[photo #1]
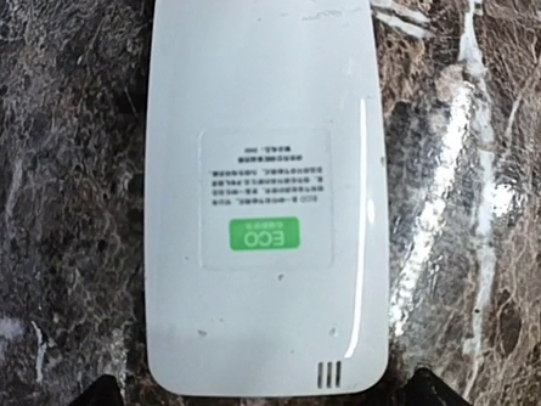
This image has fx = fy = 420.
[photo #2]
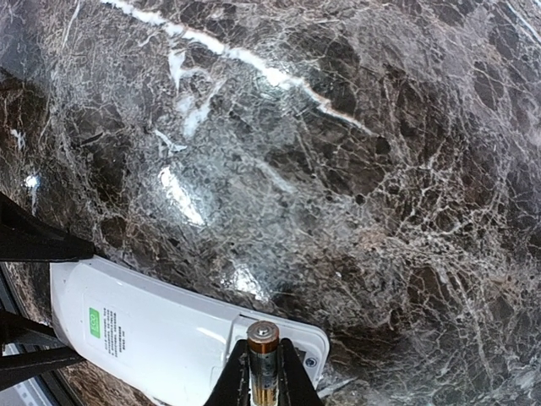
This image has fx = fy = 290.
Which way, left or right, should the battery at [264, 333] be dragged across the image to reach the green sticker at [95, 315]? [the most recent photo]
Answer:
left
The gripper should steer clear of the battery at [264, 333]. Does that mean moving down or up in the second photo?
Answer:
down
